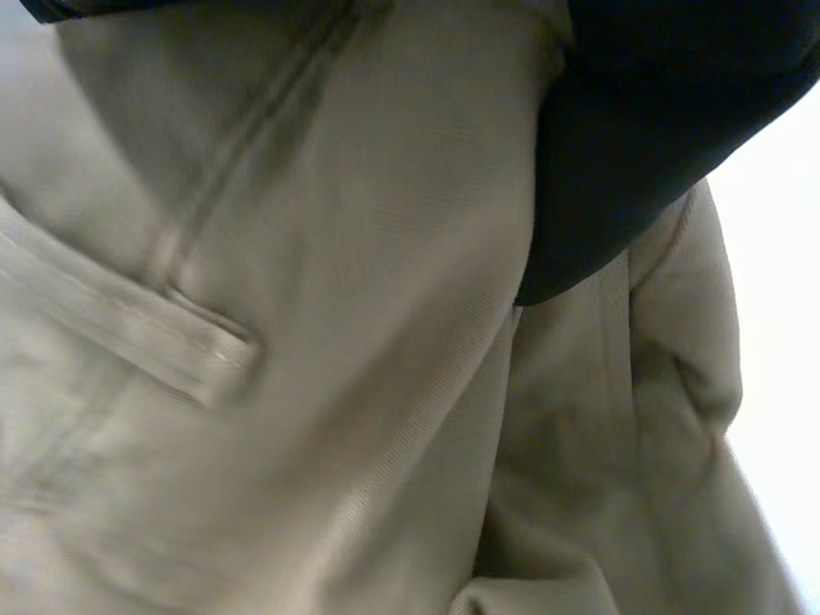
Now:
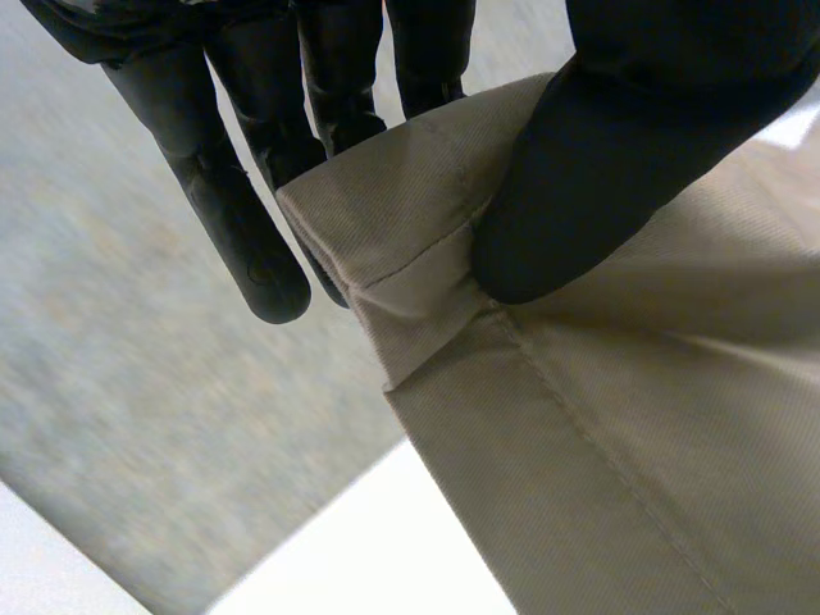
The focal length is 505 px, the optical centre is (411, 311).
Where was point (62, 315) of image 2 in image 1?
out of view
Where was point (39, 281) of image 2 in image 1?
out of view
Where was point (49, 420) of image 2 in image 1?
out of view
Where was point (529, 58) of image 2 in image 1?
out of view
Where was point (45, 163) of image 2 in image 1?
out of view
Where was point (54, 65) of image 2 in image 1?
out of view
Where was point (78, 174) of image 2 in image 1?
out of view
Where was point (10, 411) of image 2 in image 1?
out of view
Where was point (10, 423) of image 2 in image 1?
out of view
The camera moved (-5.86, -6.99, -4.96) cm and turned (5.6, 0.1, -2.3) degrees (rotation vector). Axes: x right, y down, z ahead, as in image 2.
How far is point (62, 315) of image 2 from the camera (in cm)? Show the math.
Same point in image 1: out of view, so can't triangulate
Estimated depth ≈ 58.9 cm
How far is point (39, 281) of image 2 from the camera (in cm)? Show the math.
Same point in image 1: out of view, so can't triangulate
Estimated depth ≈ 57.9 cm
